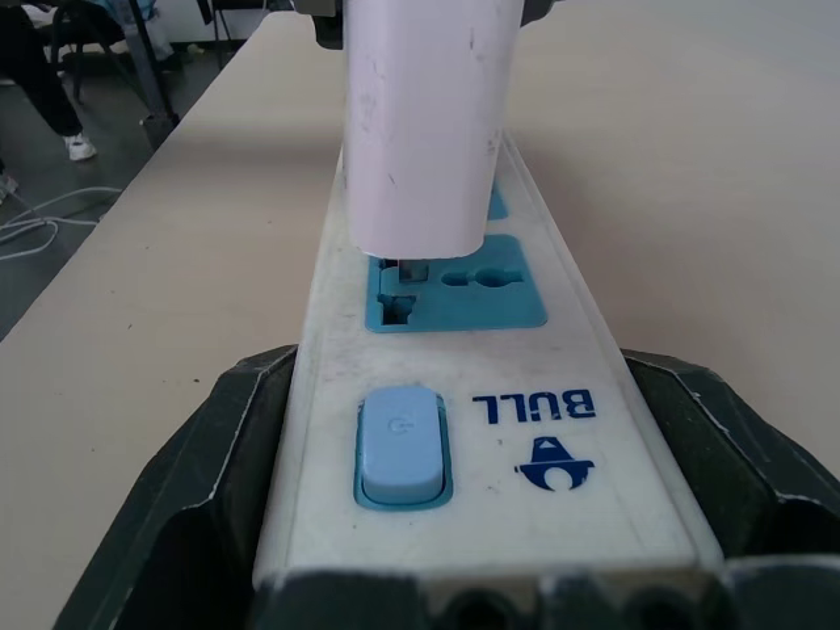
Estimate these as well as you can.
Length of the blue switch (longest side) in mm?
17 millimetres

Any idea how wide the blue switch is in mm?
12 millimetres

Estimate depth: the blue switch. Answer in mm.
67 millimetres

